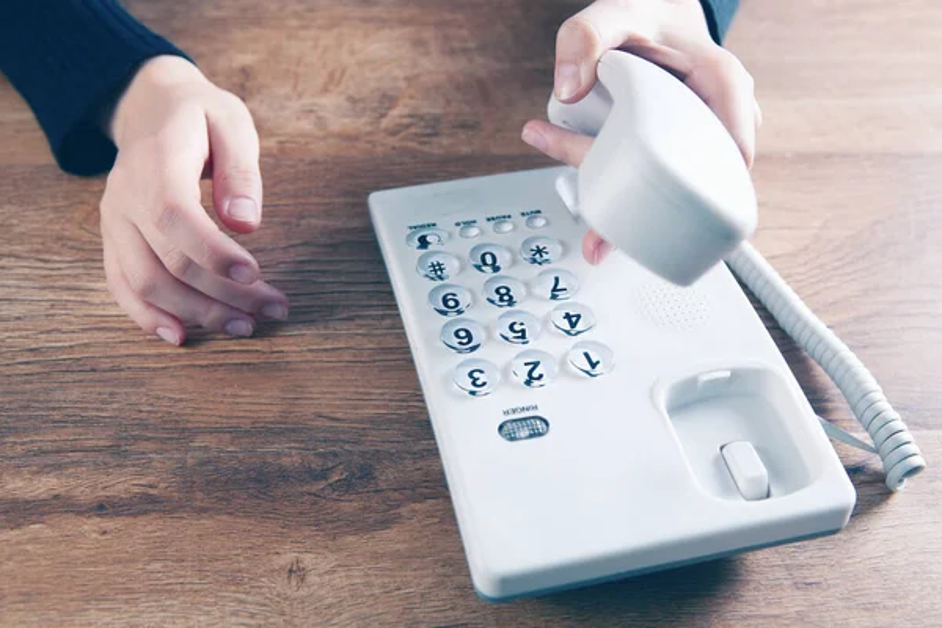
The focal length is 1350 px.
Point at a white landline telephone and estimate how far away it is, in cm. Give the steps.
Location: (619, 354)
Opposite edges: (525, 175), (722, 551)
Span in the image = √((722 - 525)² + (551 - 175)²) = 424 px
True span ≈ 18.5 cm
Depth = focal length · true span / span in the image = 1350 · 18.5 / 424 = 58.9 cm
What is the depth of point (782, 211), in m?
0.715
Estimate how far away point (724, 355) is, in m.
0.604
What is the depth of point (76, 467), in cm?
59.2
